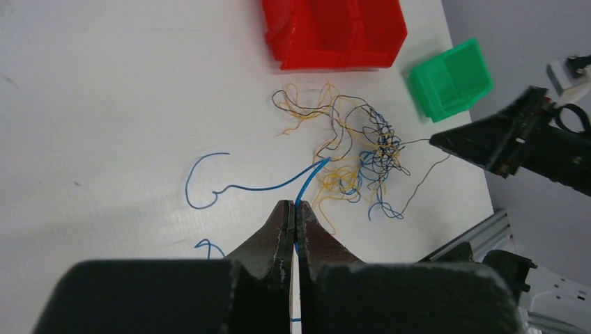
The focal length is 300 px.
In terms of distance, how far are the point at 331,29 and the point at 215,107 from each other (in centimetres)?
23.3

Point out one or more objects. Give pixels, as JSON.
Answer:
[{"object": "blue strand", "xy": [262, 188]}]

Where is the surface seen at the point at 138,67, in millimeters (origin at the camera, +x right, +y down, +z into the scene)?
(-193, -123, 365)

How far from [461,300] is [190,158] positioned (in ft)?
1.258

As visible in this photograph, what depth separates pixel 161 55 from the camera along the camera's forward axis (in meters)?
0.380

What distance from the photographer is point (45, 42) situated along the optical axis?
322mm

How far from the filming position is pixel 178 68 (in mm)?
388

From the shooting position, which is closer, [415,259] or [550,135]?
[550,135]

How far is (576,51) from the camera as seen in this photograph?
61.4 cm

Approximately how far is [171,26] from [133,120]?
13.6cm

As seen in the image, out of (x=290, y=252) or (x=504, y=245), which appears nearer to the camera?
(x=290, y=252)

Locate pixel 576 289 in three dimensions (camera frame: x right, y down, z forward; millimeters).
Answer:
(409, 178, 442)

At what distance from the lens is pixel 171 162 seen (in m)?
0.370

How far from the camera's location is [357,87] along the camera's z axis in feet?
1.807

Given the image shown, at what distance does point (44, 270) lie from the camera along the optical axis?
0.977 feet

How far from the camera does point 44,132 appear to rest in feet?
1.022

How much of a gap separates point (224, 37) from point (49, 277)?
35.1 cm

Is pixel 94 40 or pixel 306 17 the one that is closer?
pixel 94 40
